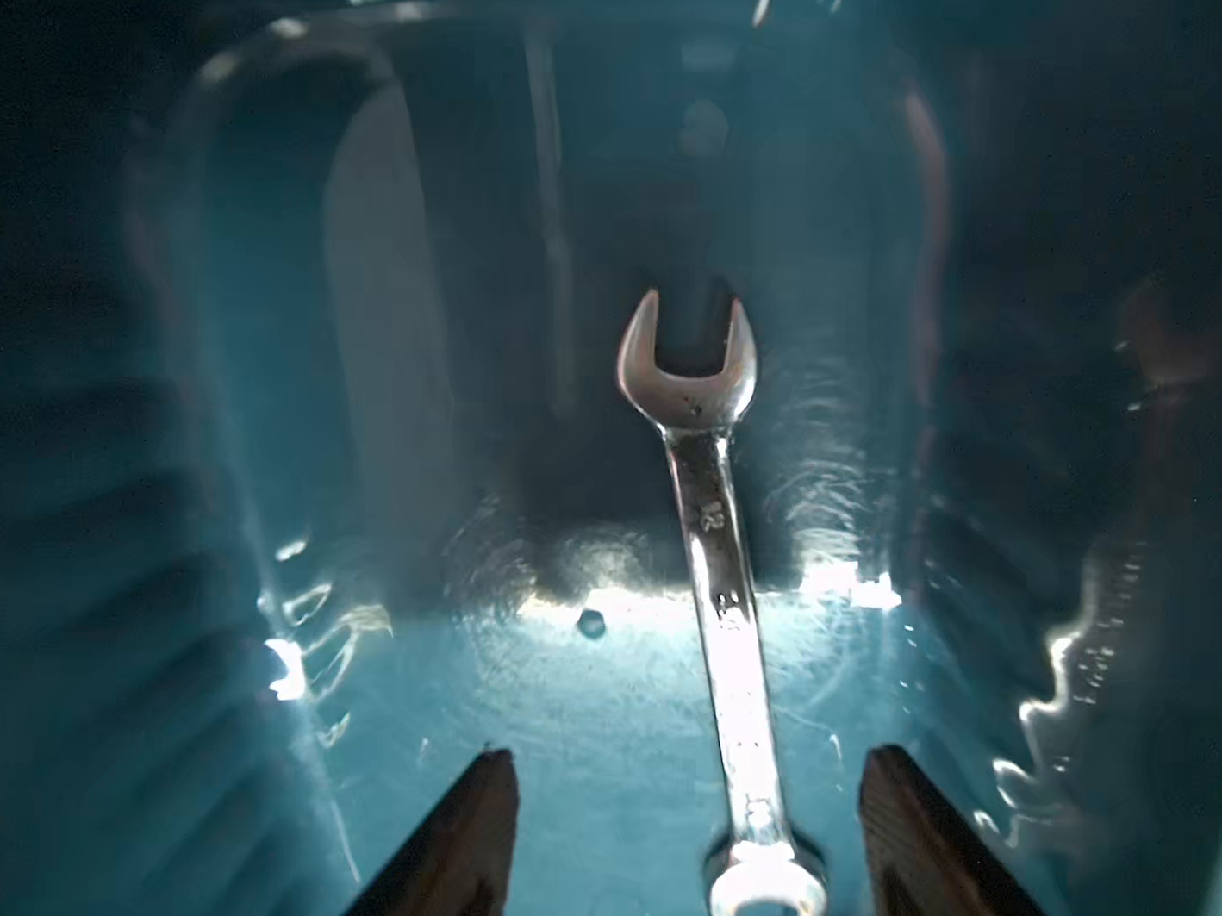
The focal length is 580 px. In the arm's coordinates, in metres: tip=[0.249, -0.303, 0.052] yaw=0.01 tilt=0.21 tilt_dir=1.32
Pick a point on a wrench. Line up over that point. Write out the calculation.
Wrench: at (717, 579)
Spot straight below the gripper: (681, 653)
Offset right in the image ~ 0.008 m
Offset up in the image ~ 0.017 m
Image right, in the arm's axes = (cos(yaw), sin(yaw)) = (cos(0.01), sin(0.01)) = (1.000, 0.010)
Image up, in the arm's axes = (-sin(yaw), cos(yaw)) = (-0.010, 1.000)
Move = offset right * image right + offset up * image up = 0.008 * (1.000, 0.010) + 0.017 * (-0.010, 1.000) = (0.008, 0.017) m
Target = tip + move = (0.249, -0.303) + (0.008, 0.017) = (0.257, -0.286) m
Length of the move = sqrt(0.008**2 + 0.017**2) = 0.019 m
Lined up before the move (within 0.02 m)? 0.019 < 0.02, so yes
